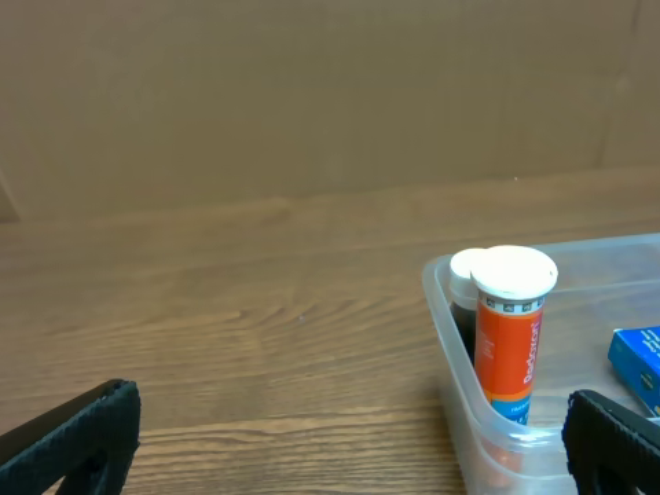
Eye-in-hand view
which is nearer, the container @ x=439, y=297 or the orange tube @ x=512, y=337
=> The orange tube
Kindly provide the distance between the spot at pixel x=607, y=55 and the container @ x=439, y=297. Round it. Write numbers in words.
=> Nineteen inches
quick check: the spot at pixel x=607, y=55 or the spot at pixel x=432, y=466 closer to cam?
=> The spot at pixel x=432, y=466
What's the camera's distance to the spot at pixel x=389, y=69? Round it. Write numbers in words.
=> Twenty-one inches
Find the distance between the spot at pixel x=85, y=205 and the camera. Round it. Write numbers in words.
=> Twenty-five inches
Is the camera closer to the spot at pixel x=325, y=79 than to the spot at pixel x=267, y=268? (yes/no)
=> No
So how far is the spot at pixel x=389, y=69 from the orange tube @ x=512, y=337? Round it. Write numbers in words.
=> Seventeen inches
